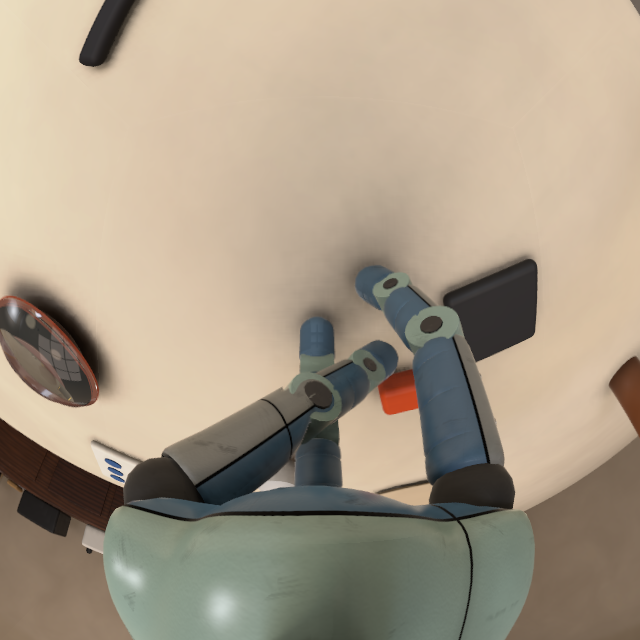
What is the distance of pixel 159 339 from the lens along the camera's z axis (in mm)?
166

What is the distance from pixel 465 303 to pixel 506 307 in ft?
0.101

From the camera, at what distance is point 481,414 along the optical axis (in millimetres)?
53

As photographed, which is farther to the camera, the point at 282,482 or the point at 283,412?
the point at 282,482

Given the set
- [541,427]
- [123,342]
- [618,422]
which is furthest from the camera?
[618,422]

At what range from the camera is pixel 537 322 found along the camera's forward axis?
16.3cm

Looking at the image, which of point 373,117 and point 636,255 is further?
point 636,255

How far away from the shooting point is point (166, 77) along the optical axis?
0.252 feet

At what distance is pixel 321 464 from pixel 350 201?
11.0 centimetres

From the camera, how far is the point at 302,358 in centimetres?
13.6

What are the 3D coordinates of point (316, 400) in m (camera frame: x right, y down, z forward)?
(-0.001, 0.023, 0.079)

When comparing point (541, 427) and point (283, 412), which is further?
point (541, 427)

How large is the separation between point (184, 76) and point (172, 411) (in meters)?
0.240

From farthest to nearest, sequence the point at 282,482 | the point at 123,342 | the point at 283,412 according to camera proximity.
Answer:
the point at 282,482 > the point at 123,342 > the point at 283,412

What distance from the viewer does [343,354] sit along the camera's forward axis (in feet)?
0.575

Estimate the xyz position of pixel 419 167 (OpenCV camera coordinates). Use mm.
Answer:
(44, -67, 107)

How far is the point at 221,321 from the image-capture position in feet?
0.517

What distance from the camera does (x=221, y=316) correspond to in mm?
155

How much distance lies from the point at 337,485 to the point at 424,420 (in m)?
0.055

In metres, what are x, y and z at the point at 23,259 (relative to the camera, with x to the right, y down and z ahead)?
(-0.210, -0.043, 0.120)

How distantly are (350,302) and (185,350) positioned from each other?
0.110 metres

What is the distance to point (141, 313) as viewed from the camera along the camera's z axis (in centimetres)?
15.2

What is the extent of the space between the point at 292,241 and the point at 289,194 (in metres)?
0.023
